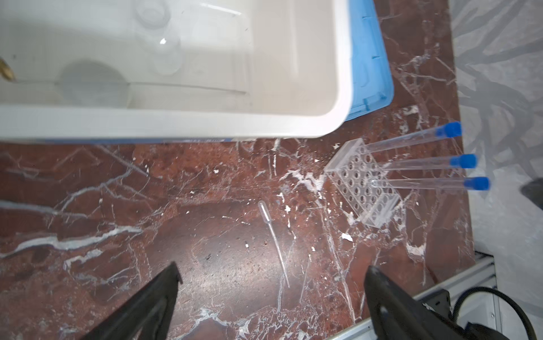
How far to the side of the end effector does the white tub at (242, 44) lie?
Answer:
3.9 centimetres to the left.
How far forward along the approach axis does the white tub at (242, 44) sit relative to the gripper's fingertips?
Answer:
Around 28.3 centimetres.
